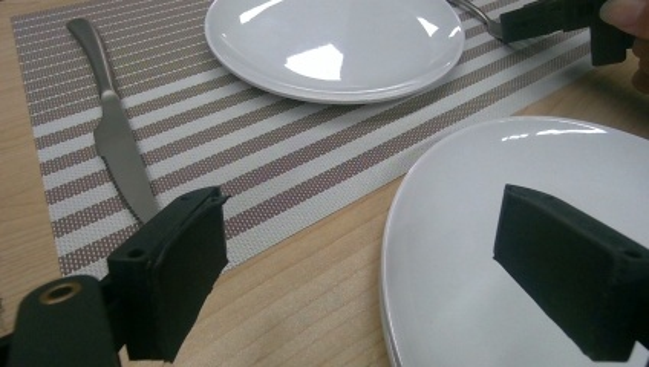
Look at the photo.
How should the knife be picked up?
Grip it by the handle and keep clear of the blade.
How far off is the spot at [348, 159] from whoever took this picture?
It's roughly 20.0 centimeters from the lens.
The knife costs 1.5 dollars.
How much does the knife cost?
1.5 dollars
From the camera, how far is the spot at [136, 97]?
It's 22.4 centimeters away.
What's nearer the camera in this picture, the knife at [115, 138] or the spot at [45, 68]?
The knife at [115, 138] sits closer.
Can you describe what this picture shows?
Black gripper jaws are held over a wooden table set with white plates, a striped placemat and metal cutlery, with part of a hand at the upper right.
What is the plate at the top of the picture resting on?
A striped placemat
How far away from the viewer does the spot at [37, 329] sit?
Maybe 4.9 centimeters.
